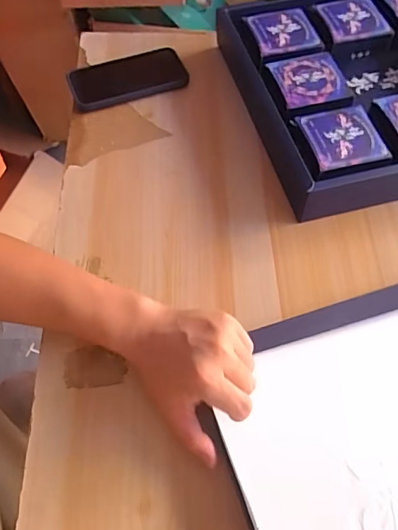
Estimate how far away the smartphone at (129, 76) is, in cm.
64.2
